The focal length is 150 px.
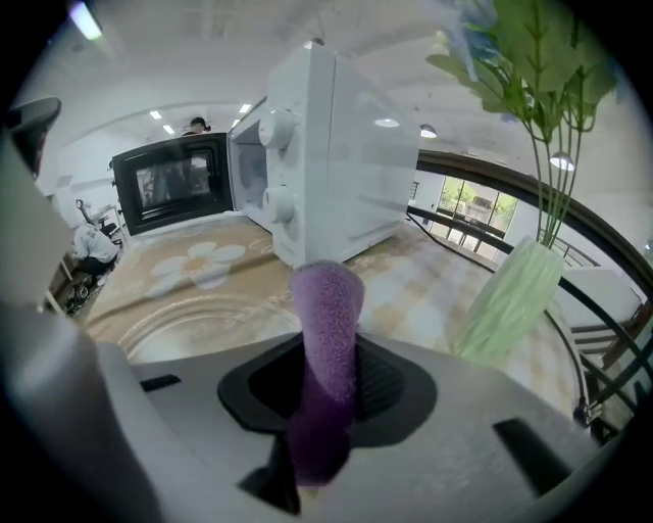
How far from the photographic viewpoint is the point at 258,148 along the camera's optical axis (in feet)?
1.268

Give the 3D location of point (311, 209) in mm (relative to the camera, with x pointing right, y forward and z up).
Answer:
(-16, 142, 44)

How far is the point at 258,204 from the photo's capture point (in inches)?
15.08

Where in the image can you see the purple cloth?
(327, 307)

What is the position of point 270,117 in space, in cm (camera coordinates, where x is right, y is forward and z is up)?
(-5.1, 10.4, 12.3)

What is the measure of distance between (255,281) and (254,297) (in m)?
0.030

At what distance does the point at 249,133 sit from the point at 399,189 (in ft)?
1.141

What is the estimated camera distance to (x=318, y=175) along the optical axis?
0.130m

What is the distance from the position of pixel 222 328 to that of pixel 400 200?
1.105 ft

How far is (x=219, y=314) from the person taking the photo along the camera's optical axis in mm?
137

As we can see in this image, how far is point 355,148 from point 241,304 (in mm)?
212

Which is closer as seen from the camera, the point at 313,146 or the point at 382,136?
the point at 313,146

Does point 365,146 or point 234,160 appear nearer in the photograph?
point 365,146

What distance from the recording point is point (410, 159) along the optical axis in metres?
0.241

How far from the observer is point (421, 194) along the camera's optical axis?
602.2cm

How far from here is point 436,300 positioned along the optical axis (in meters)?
0.178

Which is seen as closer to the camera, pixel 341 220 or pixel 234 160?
pixel 341 220

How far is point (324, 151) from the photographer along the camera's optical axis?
4.83 inches

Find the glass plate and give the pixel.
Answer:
[199, 320]
